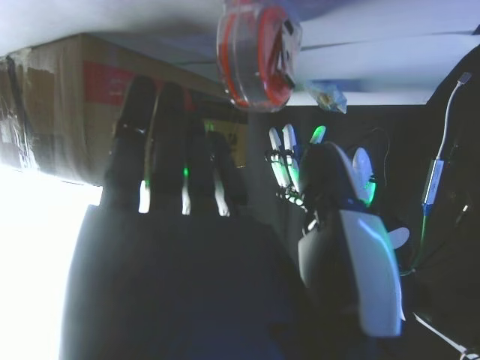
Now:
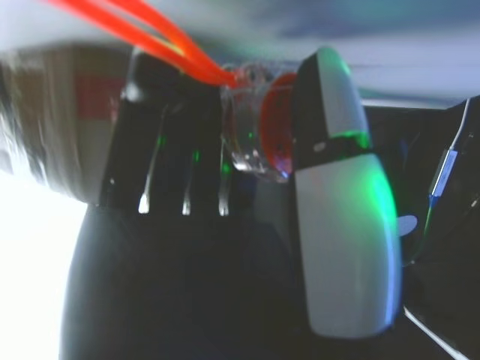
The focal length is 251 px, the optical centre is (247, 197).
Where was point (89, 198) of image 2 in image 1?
[94, 176]
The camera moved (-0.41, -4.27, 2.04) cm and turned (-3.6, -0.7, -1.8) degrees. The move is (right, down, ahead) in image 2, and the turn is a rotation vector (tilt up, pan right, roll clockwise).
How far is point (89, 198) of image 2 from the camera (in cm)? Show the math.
Same point in image 1: (94, 176)
Lens distortion: small
Corrected for the turn = (94, 176) rotated by (3.6, 0.7, 1.8) degrees = (98, 155)
Shift in y = 155 − 198 = -43 px
Pixels from centre = 155 − 197 = -42 px
Depth = (focal length × move down − pixels from centre × move ahead) ÷ shift = (251 × (-4.27) − (-42) × 2.04) ÷ (-43) = (-1071.77 − (-85.68)) ÷ (-43) = -986.09 ÷ (-43) = 22.9 cm
